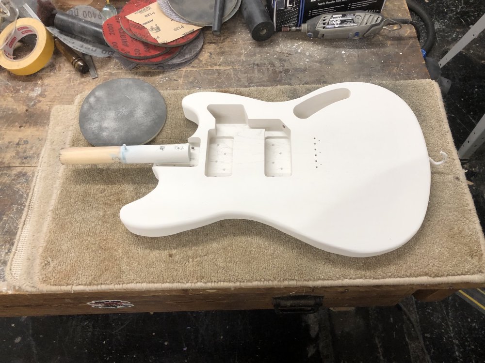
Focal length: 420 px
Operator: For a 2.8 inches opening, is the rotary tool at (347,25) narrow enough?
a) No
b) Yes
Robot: b
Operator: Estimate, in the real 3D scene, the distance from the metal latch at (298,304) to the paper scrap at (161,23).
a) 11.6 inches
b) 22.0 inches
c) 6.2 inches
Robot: b
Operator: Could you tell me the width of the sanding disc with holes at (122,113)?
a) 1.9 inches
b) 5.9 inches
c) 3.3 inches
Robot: b
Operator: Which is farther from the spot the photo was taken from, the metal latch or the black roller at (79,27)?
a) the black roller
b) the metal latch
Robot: a
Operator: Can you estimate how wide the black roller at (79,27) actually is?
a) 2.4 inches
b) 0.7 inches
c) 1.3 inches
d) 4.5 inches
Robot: c
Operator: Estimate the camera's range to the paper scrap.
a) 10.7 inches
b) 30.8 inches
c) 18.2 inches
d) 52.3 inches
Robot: b
